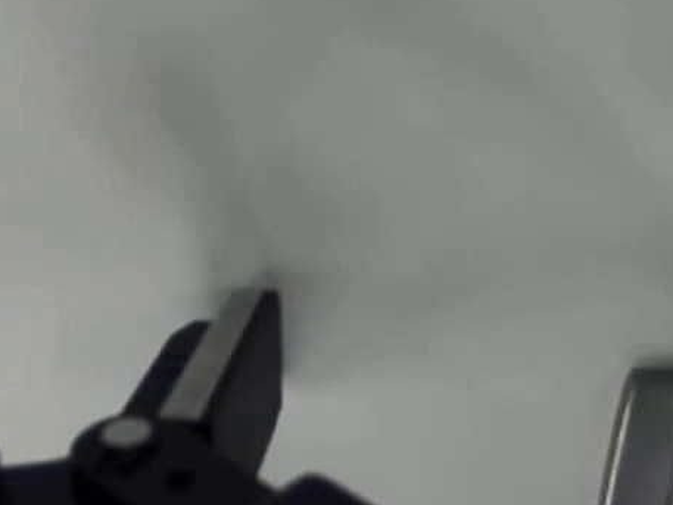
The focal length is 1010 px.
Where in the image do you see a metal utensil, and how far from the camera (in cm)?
(648,455), 16.4 cm

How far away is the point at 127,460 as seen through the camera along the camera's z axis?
110mm

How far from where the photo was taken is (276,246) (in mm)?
146

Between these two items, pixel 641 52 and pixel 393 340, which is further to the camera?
pixel 393 340

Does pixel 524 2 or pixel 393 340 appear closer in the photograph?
pixel 524 2

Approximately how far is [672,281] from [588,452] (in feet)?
0.108

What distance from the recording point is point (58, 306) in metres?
0.150

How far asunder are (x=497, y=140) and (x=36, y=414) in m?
0.082

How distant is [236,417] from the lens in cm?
12.8

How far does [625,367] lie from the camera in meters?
0.159

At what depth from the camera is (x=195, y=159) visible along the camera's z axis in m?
0.139

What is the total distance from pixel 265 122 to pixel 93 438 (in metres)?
0.049

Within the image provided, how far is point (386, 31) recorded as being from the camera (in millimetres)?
132

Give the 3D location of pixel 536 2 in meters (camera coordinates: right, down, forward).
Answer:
(0.026, -0.033, 0.131)

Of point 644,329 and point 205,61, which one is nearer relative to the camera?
point 205,61

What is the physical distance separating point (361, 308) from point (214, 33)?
0.154 ft

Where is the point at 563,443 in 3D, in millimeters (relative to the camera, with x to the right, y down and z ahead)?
(37, 31, 165)

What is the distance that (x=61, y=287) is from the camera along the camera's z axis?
14.8 centimetres
